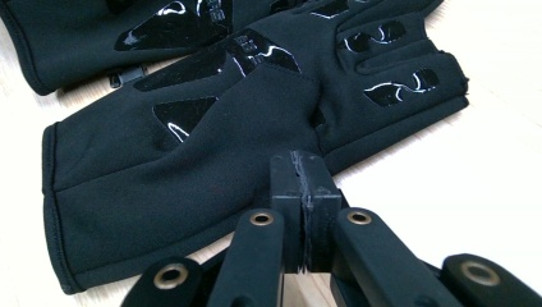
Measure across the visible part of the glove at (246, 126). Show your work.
Real size: about 18.5 cm
Endpoints: (45, 224), (425, 40)
Size in pixels = sqrt((425 - 45)^2 + (224 - 40)^2) = 422 px
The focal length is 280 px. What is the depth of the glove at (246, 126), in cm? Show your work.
Distance = focal length * real size / size in pixels = 280 * 18.5 / 422 = 12.3 cm
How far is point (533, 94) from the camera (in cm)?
12.5
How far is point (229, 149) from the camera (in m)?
0.113
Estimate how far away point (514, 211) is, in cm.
10.5
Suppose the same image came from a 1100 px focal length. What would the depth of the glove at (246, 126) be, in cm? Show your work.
Distance = focal length * real size / size in pixels = 1100 * 18.5 / 422 = 48.2 cm
